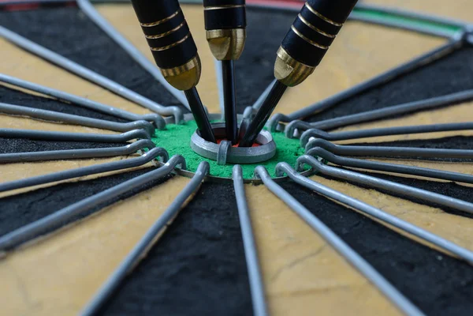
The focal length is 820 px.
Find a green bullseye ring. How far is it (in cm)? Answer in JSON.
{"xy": [192, 159], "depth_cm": 15.9}
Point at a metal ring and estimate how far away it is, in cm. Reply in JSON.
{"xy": [235, 151], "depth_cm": 15.8}
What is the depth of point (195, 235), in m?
0.14
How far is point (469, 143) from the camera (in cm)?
17.2
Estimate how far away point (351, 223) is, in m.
0.14
